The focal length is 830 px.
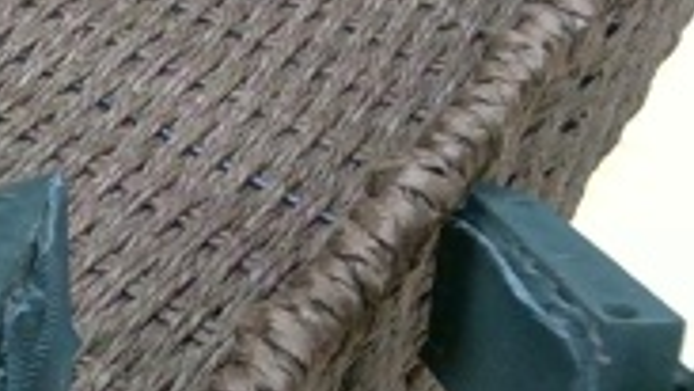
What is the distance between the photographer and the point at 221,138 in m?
0.25

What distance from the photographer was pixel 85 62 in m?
0.26

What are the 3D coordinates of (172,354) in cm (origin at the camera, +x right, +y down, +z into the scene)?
(-4.3, 4.0, 20.1)

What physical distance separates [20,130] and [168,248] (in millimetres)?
64

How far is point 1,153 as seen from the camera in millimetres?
233

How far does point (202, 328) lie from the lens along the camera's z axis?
8.15 inches

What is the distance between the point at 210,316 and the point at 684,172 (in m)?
0.15

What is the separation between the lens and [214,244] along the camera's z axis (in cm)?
22.5

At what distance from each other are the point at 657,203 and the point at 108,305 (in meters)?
0.16

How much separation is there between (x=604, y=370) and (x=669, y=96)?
0.24 metres

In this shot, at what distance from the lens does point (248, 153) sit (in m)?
0.24

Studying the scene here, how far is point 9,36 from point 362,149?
0.420 ft

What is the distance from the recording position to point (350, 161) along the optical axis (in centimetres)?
24.4

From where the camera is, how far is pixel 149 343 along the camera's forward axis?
203mm

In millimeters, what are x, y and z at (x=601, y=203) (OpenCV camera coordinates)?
(73, 2, 262)

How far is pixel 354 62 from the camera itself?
27.2cm

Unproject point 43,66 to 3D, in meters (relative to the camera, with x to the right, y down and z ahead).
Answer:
(-0.100, -0.043, 0.260)
